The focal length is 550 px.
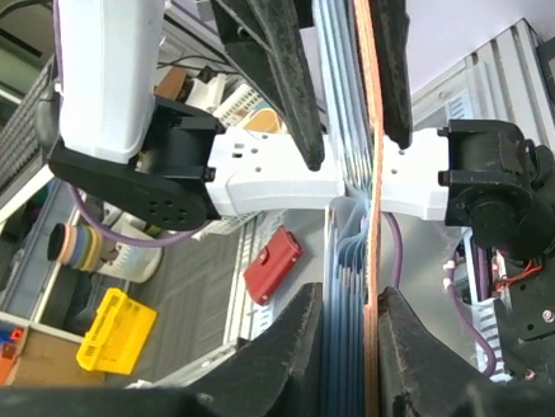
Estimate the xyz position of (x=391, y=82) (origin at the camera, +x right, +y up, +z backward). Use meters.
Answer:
(0.034, 0.038, -0.162)

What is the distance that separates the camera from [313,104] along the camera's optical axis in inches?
6.64

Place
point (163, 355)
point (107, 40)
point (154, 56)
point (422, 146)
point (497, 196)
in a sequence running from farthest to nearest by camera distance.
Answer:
point (163, 355) > point (422, 146) > point (497, 196) > point (154, 56) > point (107, 40)

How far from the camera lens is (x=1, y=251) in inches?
146.91

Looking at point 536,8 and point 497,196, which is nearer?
point 497,196

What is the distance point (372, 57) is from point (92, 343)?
335.3 centimetres

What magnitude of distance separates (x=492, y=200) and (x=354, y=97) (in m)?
0.310

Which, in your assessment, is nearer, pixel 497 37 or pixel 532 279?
pixel 532 279

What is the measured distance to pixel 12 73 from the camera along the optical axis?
399.0 cm

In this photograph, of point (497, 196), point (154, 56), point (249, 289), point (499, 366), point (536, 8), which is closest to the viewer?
point (154, 56)

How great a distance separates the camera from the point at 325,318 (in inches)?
4.77

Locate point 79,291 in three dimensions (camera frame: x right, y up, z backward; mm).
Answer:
(-1302, -561, -3881)

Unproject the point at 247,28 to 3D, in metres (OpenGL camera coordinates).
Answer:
(-0.010, 0.063, -0.198)

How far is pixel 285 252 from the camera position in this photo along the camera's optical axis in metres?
0.814

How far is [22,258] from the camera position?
3.687m

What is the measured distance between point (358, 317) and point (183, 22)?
63.9cm

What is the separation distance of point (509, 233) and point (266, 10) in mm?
336

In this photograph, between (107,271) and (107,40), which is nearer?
(107,40)

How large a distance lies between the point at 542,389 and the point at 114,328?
3415 millimetres

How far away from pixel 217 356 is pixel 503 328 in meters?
0.467

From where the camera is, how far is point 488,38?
0.688m

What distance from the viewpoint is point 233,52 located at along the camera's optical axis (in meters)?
0.212

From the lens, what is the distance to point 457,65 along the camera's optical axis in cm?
72.0
